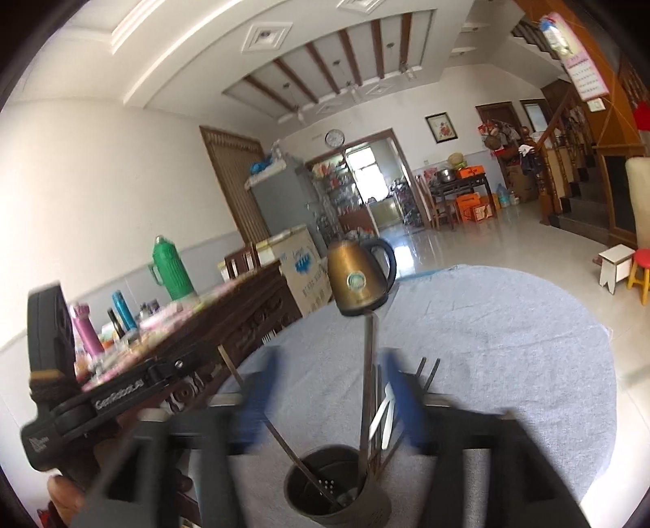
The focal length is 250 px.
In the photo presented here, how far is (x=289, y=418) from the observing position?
1.329ft

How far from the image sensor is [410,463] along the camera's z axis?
0.778 feet

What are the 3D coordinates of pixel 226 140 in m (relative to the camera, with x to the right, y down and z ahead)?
(-1.411, -2.007, 2.800)

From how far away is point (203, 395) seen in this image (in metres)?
0.558

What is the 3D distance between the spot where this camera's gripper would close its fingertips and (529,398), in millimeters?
301

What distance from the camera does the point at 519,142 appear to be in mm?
3301

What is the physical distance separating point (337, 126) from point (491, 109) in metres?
3.208

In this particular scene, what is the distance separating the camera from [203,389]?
56.4cm

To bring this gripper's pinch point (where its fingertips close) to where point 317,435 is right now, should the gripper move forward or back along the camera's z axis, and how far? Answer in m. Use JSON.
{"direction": "forward", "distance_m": 0.215}

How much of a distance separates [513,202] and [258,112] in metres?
4.578

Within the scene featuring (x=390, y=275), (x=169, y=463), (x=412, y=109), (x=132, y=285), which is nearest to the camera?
(x=169, y=463)

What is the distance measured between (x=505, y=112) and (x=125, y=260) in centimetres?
619.2

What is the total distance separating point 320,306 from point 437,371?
6.998 ft

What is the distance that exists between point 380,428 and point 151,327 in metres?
0.817

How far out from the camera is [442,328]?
0.474 metres

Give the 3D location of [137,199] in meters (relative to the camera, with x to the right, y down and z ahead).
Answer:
(-1.476, -0.668, 1.407)

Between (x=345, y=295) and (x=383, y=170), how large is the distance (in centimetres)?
452.6

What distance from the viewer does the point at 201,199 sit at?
2.152m

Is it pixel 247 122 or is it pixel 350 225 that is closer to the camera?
pixel 247 122

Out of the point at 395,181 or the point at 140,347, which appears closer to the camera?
the point at 140,347

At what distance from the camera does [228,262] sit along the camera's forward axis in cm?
170.4

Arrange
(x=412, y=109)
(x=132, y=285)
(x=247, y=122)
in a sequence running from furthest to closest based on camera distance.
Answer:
(x=412, y=109) → (x=247, y=122) → (x=132, y=285)

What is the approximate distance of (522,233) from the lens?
2.247m

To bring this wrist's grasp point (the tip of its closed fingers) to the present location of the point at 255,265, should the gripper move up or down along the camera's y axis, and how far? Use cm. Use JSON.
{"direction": "up", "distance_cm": 16.6}

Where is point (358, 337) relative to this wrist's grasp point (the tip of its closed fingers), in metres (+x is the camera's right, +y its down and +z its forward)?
(0.068, 0.087, 0.465)

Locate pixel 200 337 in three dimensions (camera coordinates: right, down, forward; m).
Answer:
(-0.351, 0.140, 0.607)

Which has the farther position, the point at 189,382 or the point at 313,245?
the point at 313,245
